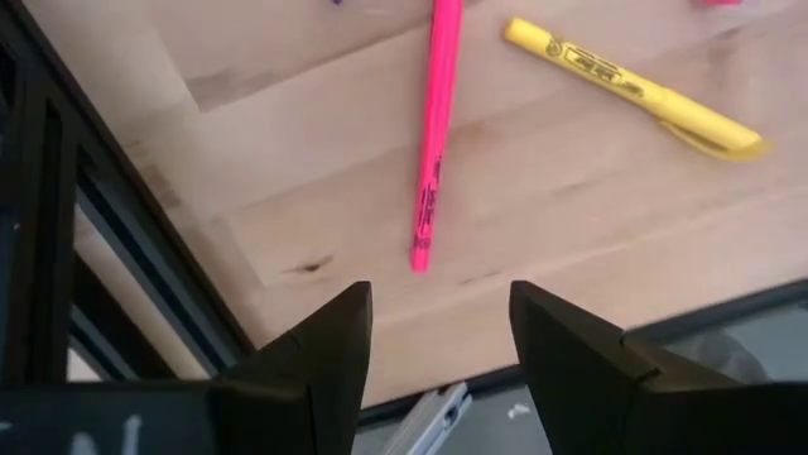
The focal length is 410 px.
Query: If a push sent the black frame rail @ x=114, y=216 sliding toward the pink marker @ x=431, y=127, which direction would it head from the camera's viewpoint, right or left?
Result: Right.
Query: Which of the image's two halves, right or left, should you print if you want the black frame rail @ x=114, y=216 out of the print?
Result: Right.
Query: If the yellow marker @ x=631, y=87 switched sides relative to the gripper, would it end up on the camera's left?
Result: Yes.
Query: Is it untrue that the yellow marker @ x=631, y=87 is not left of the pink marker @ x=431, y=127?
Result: No.
